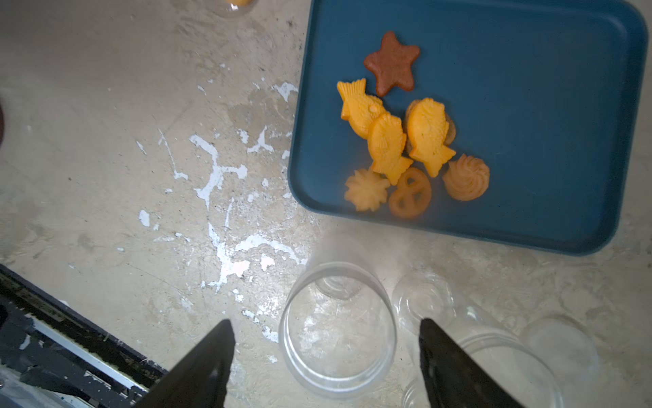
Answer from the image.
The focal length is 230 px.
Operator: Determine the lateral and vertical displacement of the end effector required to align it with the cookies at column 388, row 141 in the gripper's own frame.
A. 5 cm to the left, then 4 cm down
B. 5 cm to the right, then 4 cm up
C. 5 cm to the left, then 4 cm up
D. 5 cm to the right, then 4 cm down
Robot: B.
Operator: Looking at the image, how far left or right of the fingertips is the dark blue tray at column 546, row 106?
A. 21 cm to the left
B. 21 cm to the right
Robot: B.
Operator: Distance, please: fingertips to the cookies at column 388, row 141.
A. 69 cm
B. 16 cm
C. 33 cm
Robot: B.
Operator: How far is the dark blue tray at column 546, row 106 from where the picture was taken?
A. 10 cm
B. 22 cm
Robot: B.
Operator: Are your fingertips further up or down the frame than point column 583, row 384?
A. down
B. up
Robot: B.
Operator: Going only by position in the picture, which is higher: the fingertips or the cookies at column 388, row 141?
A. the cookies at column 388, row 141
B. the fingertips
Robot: A.
